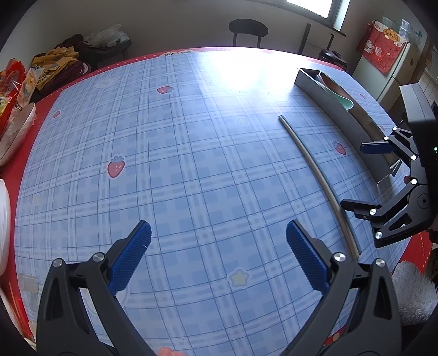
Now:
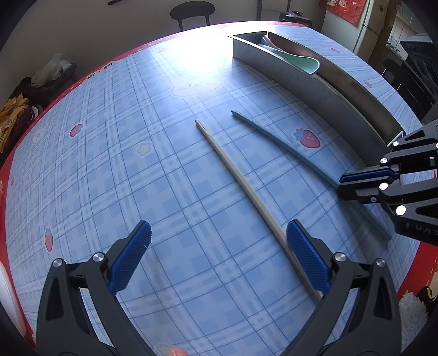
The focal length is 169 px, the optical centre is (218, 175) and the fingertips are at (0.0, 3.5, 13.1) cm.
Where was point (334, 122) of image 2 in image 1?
[355, 143]
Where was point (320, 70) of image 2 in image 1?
[352, 109]
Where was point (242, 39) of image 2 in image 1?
[306, 73]
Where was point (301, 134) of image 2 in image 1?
[336, 144]
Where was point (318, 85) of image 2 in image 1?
[349, 118]
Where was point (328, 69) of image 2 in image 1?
[356, 110]
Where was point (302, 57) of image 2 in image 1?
[342, 97]
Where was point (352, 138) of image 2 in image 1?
[364, 156]
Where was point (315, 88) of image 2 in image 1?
[347, 119]
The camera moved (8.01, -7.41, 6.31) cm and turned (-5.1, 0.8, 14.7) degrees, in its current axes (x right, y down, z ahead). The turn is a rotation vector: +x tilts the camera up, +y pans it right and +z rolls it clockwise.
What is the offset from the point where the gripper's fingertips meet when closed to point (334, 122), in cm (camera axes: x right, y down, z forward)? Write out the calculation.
Same point in image 1: (355, 143)
Lens distortion: too large to triangulate
Depth by eye ≈ 15.4 cm
Right of the camera ≈ 13.3 cm
Down from the camera ≈ -6.1 cm
From the fingertips = (right, down, depth) − fingertips = (13.3, -6.1, 15.4) − (0.0, 3.5, 13.1) = (13.3, -9.6, 2.3) cm
Between the fingers? no
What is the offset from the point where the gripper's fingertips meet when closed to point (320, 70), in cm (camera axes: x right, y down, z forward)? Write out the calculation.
Same point in image 1: (352, 109)
Lens distortion: too large to triangulate
Depth by eye ≈ 19.0 cm
Right of the camera ≈ 15.9 cm
Down from the camera ≈ -16.5 cm
From the fingertips = (right, down, depth) − fingertips = (15.9, -16.5, 19.0) − (0.0, 3.5, 13.1) = (15.9, -20.0, 5.9) cm
Between the fingers? no
